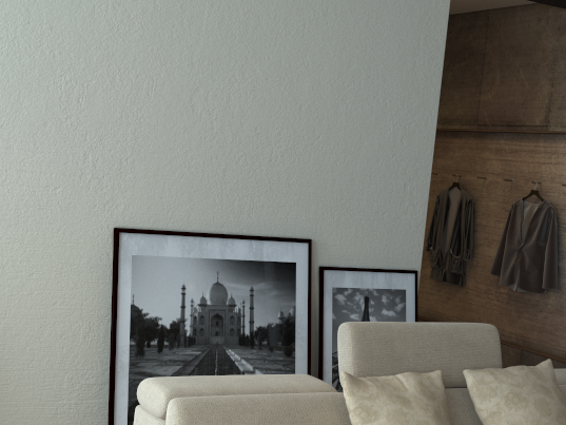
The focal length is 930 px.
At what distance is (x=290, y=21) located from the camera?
509 cm

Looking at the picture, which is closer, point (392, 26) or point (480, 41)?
point (392, 26)

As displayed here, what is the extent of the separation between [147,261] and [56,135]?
789 mm

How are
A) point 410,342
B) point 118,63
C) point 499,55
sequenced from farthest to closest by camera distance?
point 499,55
point 118,63
point 410,342

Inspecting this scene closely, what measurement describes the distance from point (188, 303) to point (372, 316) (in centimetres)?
121

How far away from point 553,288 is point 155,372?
3.63 meters

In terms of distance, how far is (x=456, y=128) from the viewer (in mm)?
8170

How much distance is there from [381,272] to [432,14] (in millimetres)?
1554

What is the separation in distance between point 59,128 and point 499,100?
14.4 feet

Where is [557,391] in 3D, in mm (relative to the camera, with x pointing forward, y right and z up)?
(3962, 1124, -738)

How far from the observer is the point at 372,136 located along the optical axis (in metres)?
5.45

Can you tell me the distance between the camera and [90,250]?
4612mm

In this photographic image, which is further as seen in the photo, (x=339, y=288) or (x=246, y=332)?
(x=339, y=288)

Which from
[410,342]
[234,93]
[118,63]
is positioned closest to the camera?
[410,342]

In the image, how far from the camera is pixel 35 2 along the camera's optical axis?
4349 millimetres

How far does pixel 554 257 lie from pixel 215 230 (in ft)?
10.8

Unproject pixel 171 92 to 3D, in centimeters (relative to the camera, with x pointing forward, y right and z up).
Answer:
(476, -57, 62)

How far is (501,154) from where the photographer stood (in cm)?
786

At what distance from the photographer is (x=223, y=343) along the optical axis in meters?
4.93

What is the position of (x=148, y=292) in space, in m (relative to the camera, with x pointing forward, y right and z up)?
(4.72, -0.69, -0.41)

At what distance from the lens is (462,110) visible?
812 centimetres

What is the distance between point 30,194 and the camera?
14.5 ft
